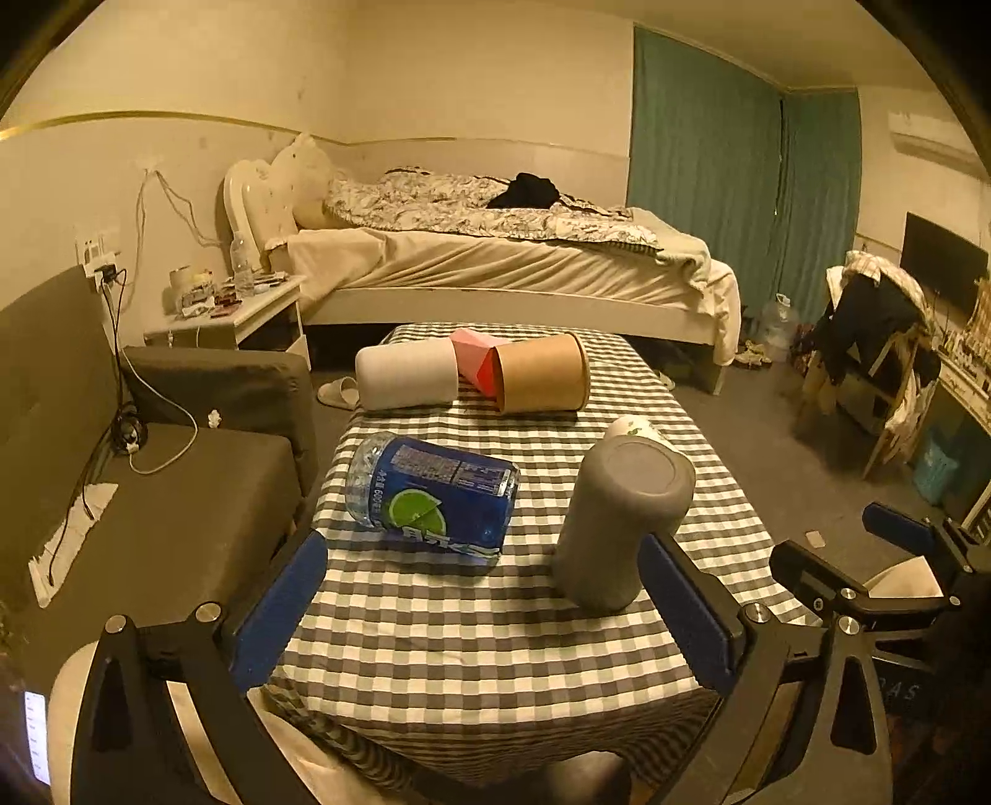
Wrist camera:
Tell me whether the grey cup near 623,521 is left or right of the blue-labelled plastic bottle in the image.
Right
Which way along the image's horizontal axis does the grey cup near 623,521 need to go to meet the white cup near 406,374? Reply with left or right.
Left
Vertically in the image, from the white cup near 406,374 to the grey cup near 623,521: up or down?
Down
in the photo, does the grey cup near 623,521 have to go down or up to get to the pink box near 477,362?
Up
Which direction in the image, down or up, should the brown paper cup near 542,373 be moved toward the grey cup near 623,521?
Down
If someone dragged the grey cup near 623,521 to the pink box near 477,362, would that drag bring the object closer to the camera or farther from it?
Farther
Considering the location of the brown paper cup near 542,373, what displacement along the camera's left/right, up/down and forward/back would the blue-labelled plastic bottle near 434,496 need to reach it?
Right by 8.9 cm, up by 9.3 cm and forward by 13.7 cm
